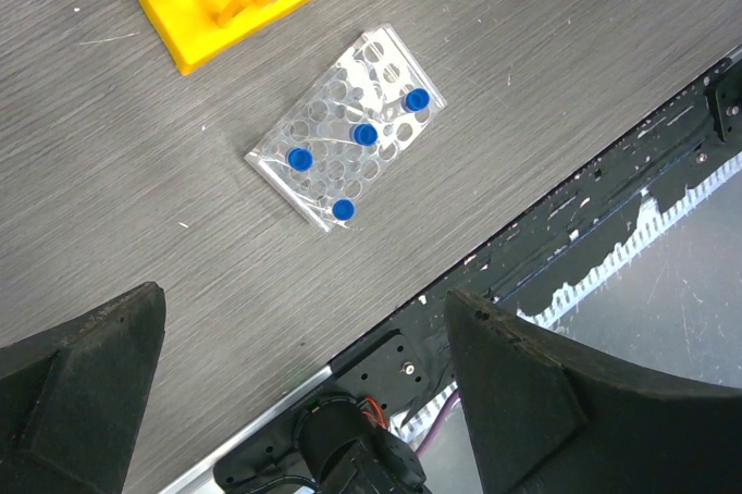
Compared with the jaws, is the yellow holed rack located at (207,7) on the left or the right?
left
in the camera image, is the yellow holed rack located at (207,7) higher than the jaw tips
yes
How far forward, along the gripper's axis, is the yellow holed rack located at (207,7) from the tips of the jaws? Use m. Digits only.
0.217
